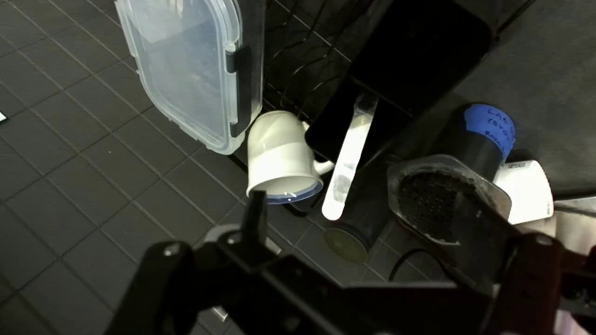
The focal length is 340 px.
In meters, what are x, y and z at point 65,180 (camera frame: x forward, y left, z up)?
(0.426, 0.290, -0.016)

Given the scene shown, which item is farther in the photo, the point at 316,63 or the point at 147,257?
the point at 316,63

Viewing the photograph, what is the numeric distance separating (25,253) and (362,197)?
0.39m

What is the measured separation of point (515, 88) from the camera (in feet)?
1.03

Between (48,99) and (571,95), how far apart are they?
607mm

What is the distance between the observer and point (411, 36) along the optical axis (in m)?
0.19

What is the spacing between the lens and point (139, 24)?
1.083 ft

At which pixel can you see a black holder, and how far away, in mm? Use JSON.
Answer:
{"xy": [418, 60], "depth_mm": 197}

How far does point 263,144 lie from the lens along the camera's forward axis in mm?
395

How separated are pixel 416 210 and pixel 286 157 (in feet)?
0.50

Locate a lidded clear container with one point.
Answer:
(186,64)

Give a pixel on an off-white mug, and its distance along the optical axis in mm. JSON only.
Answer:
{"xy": [279, 148], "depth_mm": 386}

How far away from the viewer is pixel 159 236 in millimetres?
425

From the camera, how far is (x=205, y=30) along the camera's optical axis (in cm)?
27.2

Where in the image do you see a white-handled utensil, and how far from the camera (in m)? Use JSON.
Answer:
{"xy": [346, 172], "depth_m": 0.278}

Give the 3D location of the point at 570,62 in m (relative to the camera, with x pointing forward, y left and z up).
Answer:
(0.278, -0.221, 0.086)

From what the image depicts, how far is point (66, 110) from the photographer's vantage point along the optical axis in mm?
472

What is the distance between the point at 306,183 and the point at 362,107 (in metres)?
0.18

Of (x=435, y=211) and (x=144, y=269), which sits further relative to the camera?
(x=435, y=211)

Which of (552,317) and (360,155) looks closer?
(552,317)

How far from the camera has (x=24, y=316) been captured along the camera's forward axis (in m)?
0.35
